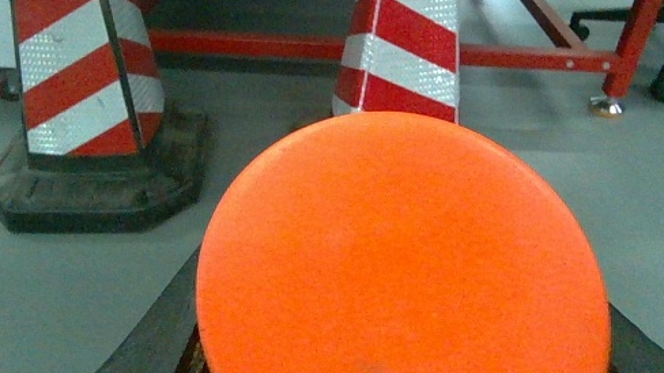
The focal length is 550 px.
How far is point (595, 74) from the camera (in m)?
1.471
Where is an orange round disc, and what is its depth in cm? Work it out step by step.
Pixel: (402, 275)
Opposite edges: (196, 272), (600, 272)
Apparent size = 600 − 196 = 404 px
Real size ≈ 4.8 cm
Depth = focal length × real size / apparent size = 550 × 4.8 / 404 = 6.5 cm
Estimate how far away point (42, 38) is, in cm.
82.5
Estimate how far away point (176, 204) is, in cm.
94.0
